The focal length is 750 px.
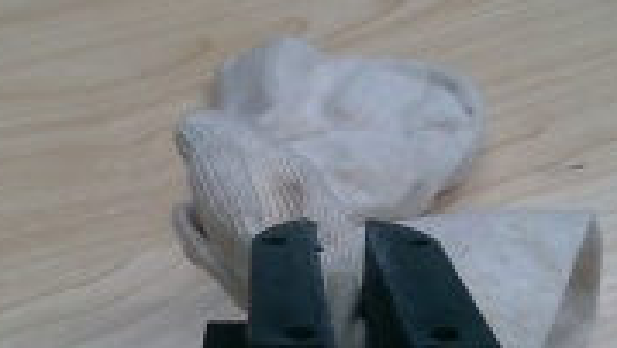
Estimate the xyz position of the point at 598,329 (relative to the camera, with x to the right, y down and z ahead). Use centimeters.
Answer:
(8.2, 4.5, 21.5)

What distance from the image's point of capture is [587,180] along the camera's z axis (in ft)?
0.857

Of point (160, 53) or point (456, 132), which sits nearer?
point (456, 132)

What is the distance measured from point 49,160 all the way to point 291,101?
8.1 centimetres

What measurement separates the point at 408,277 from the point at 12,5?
0.854 ft

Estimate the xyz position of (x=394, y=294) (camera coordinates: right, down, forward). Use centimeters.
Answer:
(1.0, 1.5, 9.0)

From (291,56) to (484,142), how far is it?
0.246 feet

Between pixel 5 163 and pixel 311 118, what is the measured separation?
0.328 feet

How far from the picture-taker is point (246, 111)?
0.813ft

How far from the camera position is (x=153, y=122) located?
260mm

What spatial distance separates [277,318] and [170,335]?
0.124 metres

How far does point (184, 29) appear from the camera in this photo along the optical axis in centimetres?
30.3

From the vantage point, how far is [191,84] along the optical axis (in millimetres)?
278

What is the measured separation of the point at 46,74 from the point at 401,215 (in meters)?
0.143

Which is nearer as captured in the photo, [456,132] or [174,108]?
[456,132]

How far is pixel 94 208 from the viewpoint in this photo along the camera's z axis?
0.228 m

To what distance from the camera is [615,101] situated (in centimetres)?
29.5

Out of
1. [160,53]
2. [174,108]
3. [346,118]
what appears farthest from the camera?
[160,53]

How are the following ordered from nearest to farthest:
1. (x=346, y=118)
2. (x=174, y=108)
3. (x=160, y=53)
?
(x=346, y=118) → (x=174, y=108) → (x=160, y=53)

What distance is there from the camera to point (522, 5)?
0.340 meters

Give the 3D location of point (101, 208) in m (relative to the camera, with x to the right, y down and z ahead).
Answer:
(-0.064, 0.011, 0.229)

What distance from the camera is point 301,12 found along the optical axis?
0.320 meters

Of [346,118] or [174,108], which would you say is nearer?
[346,118]
